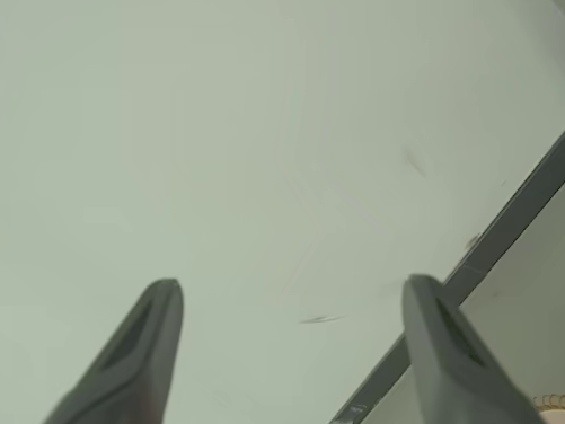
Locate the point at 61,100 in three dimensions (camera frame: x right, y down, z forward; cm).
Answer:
(-21.5, -10.6, 56.0)

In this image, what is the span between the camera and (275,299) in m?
0.726

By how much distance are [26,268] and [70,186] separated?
0.421 ft

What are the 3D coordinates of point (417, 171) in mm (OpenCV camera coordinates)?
(153, -43, 657)

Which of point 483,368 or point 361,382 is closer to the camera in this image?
point 483,368

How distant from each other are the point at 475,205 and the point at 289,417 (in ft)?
1.431

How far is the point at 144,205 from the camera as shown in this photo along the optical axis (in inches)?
24.83

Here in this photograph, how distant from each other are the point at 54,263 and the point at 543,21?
581 millimetres

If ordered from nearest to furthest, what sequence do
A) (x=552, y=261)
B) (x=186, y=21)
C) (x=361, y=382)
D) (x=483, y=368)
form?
(x=483, y=368) → (x=186, y=21) → (x=552, y=261) → (x=361, y=382)

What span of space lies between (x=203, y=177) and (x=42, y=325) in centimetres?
29.8

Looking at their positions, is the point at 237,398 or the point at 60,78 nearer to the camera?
the point at 60,78

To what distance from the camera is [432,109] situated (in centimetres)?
62.2

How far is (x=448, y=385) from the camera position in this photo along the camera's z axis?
0.277 feet

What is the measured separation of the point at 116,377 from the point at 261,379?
75.3 centimetres

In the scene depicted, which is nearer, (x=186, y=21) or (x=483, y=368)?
(x=483, y=368)

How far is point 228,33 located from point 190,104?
0.076 m

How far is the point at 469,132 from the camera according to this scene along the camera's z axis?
0.641 meters

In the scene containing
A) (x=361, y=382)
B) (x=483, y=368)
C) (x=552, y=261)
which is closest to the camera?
(x=483, y=368)

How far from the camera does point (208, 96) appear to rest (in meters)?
0.578

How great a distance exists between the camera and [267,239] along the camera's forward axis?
67.6cm

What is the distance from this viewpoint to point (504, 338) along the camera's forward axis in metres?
0.690

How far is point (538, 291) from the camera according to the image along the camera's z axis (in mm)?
673

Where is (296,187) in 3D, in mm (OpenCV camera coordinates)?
(14, -26, 645)
